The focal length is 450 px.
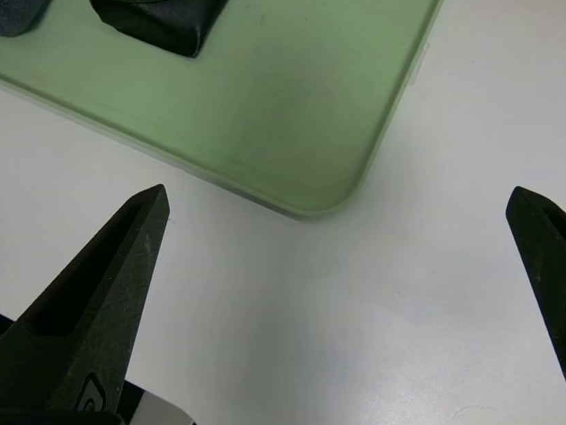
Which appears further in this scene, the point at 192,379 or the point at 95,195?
the point at 95,195

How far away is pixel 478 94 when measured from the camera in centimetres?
28.7

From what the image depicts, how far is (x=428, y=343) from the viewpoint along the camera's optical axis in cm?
27.0

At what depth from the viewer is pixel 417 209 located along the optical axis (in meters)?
0.282

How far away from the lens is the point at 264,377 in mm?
278

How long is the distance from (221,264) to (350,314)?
0.089 m

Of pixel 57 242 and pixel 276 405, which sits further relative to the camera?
pixel 57 242

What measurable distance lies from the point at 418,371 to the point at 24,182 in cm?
29.2

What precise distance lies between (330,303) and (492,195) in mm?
124

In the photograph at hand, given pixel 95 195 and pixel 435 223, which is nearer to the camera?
pixel 435 223

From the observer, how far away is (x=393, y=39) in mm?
297

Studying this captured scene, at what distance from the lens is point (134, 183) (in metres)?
0.306

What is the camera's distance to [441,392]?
26.5cm

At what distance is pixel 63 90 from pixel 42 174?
0.198ft

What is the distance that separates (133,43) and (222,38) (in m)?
0.064

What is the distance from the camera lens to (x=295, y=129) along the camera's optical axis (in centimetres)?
29.6

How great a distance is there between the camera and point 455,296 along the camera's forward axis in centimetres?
27.2

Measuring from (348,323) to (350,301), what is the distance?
14 millimetres

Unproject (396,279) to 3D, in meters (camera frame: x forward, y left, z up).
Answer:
(0.277, -0.071, -0.042)

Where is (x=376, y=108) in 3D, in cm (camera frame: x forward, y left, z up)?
(29.2, -6.2, 6.8)

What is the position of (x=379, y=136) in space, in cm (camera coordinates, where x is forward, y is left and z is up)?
(28.9, -6.3, 4.9)
